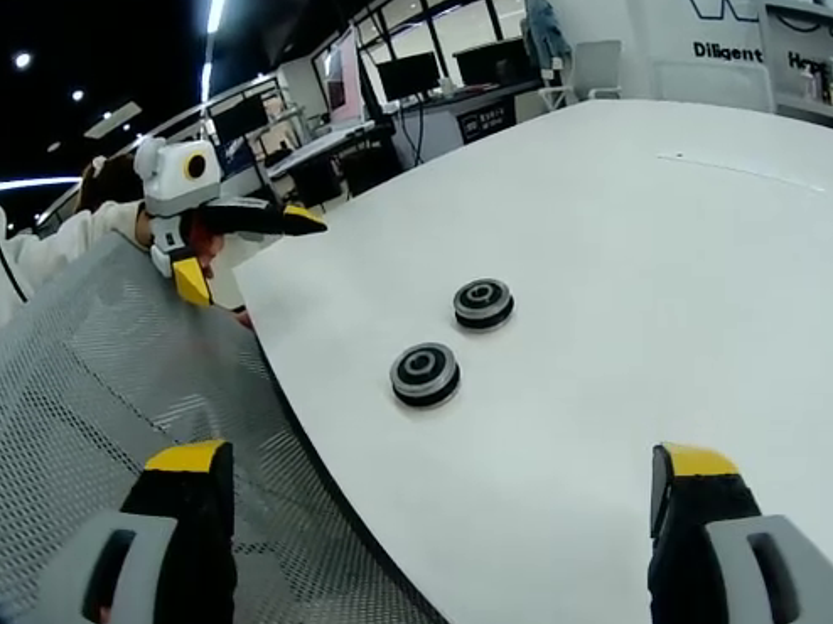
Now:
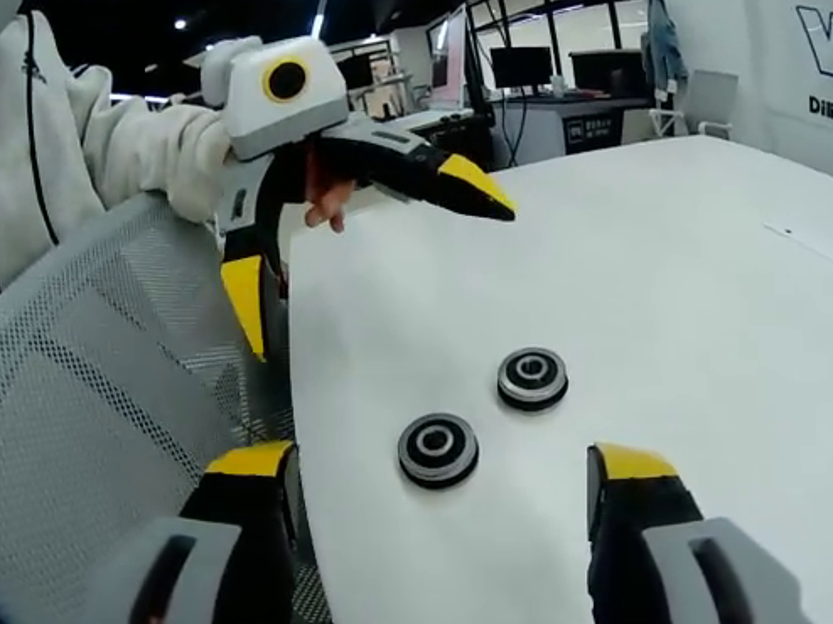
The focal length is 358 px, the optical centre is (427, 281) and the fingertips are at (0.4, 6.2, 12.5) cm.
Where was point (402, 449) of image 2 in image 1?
[393, 377]
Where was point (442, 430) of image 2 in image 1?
[424, 354]
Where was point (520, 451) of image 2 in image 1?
[487, 360]
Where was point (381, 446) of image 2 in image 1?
[373, 380]
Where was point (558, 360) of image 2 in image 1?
[501, 284]
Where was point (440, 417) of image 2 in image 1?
[421, 346]
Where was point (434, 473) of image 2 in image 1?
[424, 387]
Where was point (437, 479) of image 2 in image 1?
[428, 393]
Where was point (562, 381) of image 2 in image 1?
[507, 298]
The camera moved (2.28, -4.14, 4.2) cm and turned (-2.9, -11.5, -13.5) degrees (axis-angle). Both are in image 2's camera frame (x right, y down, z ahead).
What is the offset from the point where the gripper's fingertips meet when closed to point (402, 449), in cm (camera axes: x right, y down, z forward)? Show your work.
Match in image 1: (393, 377)
Lens distortion: too large to triangulate
Estimated depth ≈ 17.5 cm
Right of the camera ≈ -1.4 cm
Down from the camera ≈ 8.9 cm
From the fingertips = (right, down, depth) - fingertips = (-1.4, 8.9, 17.5) - (0.4, 6.2, 12.5) = (-1.8, 2.7, 5.0) cm
Would the fingertips close on that exact spot? no
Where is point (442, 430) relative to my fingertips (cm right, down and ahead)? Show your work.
Match in image 1: (424, 354)
Lens distortion: too large to triangulate
Estimated depth ≈ 17.8 cm
Right of the camera ≈ 0.8 cm
Down from the camera ≈ 7.9 cm
From the fingertips = (right, down, depth) - fingertips = (0.8, 7.9, 17.8) - (0.4, 6.2, 12.5) = (0.4, 1.7, 5.3) cm
Would the fingertips close on that exact spot? no
